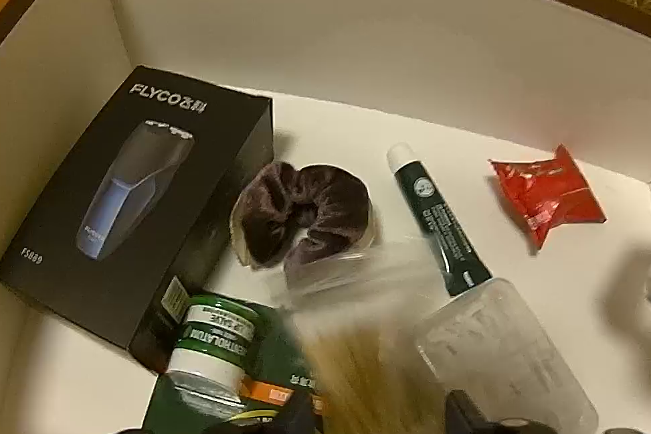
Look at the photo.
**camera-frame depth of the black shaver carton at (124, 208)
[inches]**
7.2 inches

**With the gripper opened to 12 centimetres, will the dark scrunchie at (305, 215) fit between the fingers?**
Yep

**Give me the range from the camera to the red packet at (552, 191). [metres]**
0.245 metres

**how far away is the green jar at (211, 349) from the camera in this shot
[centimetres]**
18.6 centimetres

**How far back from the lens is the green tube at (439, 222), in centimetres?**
24.4 centimetres

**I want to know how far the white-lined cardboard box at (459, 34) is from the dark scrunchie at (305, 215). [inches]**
4.4 inches

